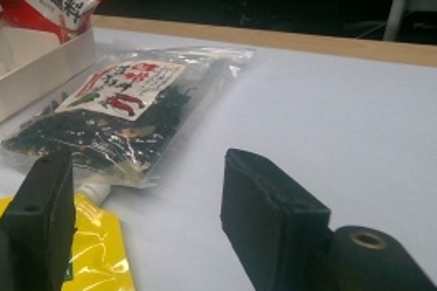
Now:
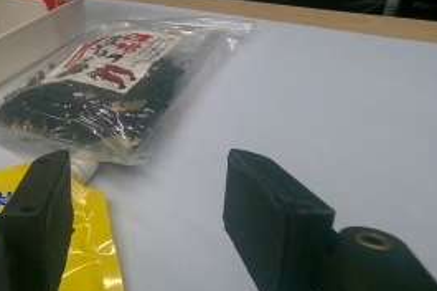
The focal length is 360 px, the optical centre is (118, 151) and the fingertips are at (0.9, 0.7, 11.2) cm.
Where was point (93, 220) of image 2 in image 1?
[107, 240]
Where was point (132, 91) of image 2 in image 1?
[141, 118]
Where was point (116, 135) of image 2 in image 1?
[127, 159]
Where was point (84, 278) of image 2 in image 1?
out of view
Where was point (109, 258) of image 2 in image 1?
[123, 276]
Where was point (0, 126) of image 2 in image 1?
[17, 153]
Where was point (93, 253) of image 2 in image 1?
[108, 271]
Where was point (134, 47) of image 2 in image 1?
[142, 76]
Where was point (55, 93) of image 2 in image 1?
[68, 121]
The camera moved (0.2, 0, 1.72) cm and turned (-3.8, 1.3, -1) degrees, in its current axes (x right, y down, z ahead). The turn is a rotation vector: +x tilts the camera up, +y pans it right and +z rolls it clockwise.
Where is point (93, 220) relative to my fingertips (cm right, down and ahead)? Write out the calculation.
Same point in image 1: (107, 240)
Lens distortion: small
Without the rotation = (107, 240) rotated by (3.8, -1.3, 1) degrees = (98, 215)
Shift in x = 98 - 93 = 5 px, too small to triangulate
Estimated depth ≈ 22.4 cm
Right of the camera = (x - centre x) * depth / focal length = (93 - 118) * 22.4 / 360 = -1.6 cm
Down from the camera = (y - centre y) * depth / focal length = (220 - 151) * 22.4 / 360 = 4.3 cm
From the fingertips = (right, down, depth) - fingertips = (-1.6, 4.3, 22.4) - (0.9, 0.7, 11.2) = (-2.5, 3.6, 11.2) cm
Between the fingers? no
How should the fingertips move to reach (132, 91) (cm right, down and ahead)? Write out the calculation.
Same point in image 1: (141, 118)
Lens distortion: small
Without the rotation = (141, 118) rotated by (3.8, -1.3, 1) degrees = (134, 94)
Shift in y = 94 - 91 = 3 px, too small to triangulate
Estimated depth ≈ 29.1 cm
Right of the camera = (x - centre x) * depth / focal length = (132 - 118) * 29.1 / 360 = 1.1 cm
Down from the camera = (y - centre y) * depth / focal length = (91 - 151) * 29.1 / 360 = -4.8 cm
From the fingertips = (right, down, depth) - fingertips = (1.1, -4.8, 29.1) - (0.9, 0.7, 11.2) = (0.2, -5.5, 17.9) cm
Between the fingers? no
